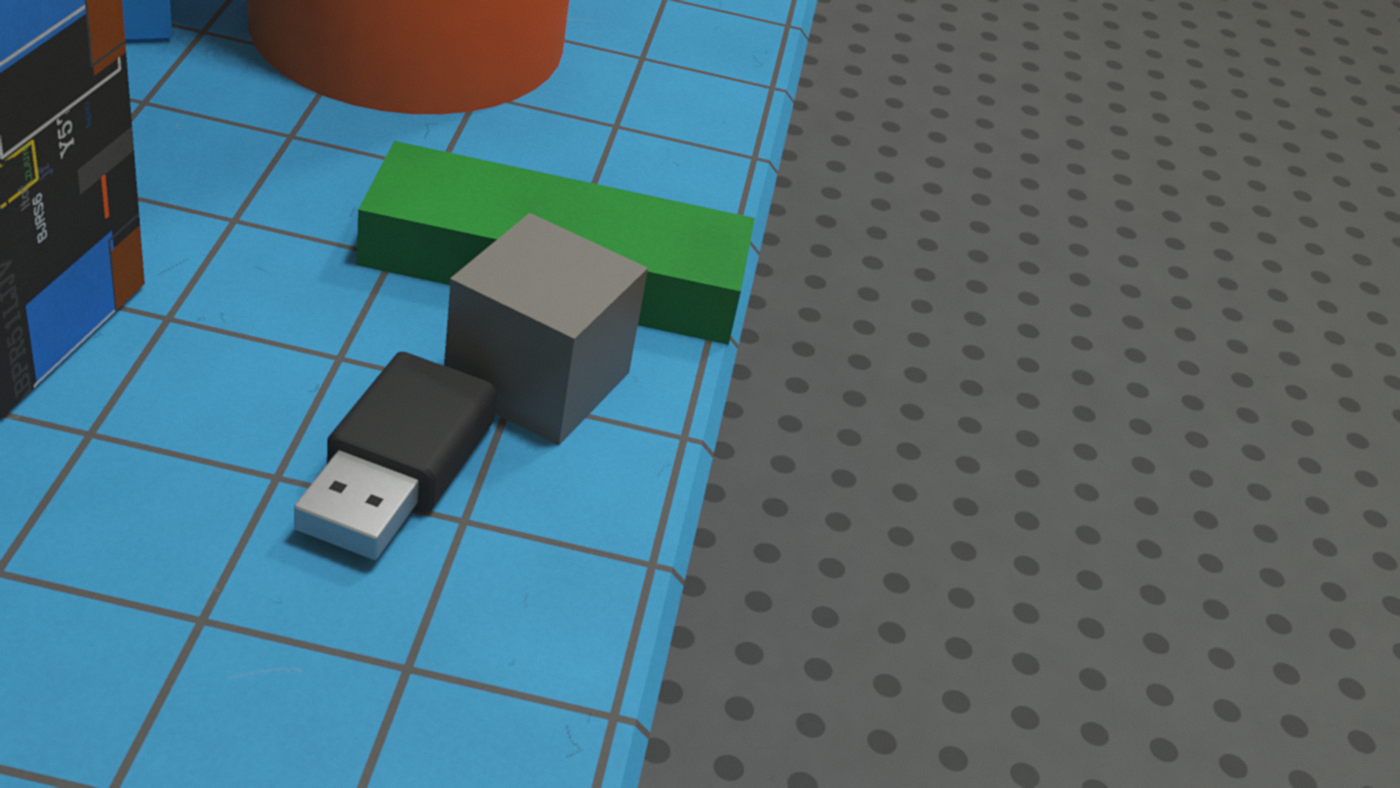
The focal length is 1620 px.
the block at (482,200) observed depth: 25.7 cm.
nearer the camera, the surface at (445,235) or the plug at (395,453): The plug at (395,453).
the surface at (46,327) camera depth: 22.3 cm.
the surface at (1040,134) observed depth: 198.1 cm.
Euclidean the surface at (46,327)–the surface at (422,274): 5.8 cm.
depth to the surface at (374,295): 25.3 cm.
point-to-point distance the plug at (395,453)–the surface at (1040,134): 185.2 cm.
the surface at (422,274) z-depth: 25.7 cm.
